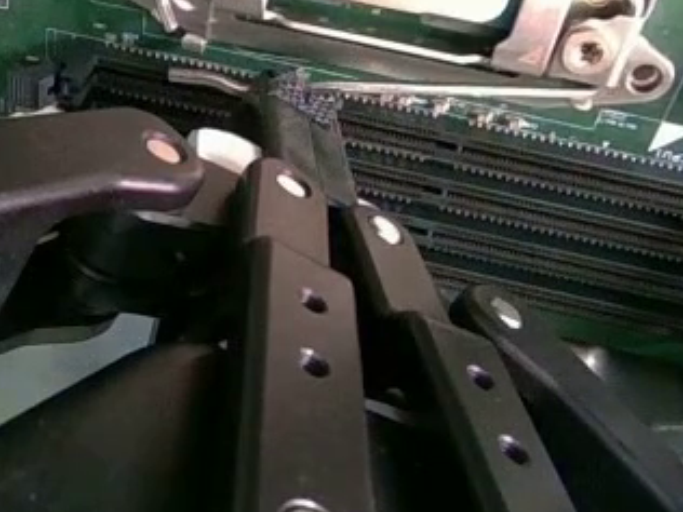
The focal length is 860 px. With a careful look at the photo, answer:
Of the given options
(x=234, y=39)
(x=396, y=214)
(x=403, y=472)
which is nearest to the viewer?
(x=403, y=472)

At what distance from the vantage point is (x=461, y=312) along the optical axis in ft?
0.41

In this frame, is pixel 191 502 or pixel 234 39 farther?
pixel 234 39

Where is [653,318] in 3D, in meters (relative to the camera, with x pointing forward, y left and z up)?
(0.187, -0.063, -0.012)

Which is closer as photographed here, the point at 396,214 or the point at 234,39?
the point at 234,39

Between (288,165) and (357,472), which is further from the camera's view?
(288,165)

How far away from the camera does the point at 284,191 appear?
11.8 cm

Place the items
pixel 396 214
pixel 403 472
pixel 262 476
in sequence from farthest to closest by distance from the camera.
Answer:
pixel 396 214
pixel 403 472
pixel 262 476

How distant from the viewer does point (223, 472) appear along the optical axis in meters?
0.07

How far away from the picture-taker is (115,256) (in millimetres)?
107

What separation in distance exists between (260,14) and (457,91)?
3.9 centimetres

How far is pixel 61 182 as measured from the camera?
94 mm

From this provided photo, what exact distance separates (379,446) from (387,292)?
25 millimetres

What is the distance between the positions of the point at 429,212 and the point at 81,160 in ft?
0.29

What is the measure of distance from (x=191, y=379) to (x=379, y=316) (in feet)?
0.10

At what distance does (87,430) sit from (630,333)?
0.14 meters

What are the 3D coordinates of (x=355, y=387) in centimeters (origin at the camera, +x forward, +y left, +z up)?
(8.6, -0.1, -1.3)

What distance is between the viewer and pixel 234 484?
0.224 ft

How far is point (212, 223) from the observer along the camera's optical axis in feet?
0.37

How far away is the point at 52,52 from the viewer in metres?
0.16

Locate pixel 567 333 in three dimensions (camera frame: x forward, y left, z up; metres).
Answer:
(0.194, -0.048, -0.016)

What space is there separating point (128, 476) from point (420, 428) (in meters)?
0.04

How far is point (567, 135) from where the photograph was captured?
6.47 inches
